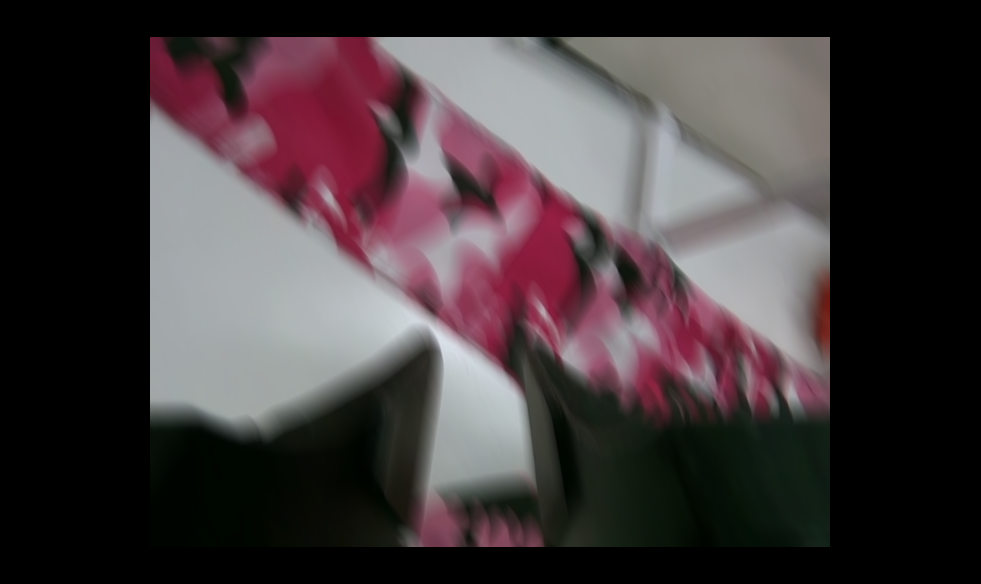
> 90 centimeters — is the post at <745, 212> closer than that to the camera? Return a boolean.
True
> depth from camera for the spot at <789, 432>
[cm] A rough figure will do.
3
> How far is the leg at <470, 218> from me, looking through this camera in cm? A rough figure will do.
41
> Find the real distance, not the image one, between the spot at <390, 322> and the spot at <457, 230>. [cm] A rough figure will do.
11
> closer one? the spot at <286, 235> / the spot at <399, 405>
spot at <399, 405>
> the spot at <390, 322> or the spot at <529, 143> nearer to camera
spot at <390, 322>
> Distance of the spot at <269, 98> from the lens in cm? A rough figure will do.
35
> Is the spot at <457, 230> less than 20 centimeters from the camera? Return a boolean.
False
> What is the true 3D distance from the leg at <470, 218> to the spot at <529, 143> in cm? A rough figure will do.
12
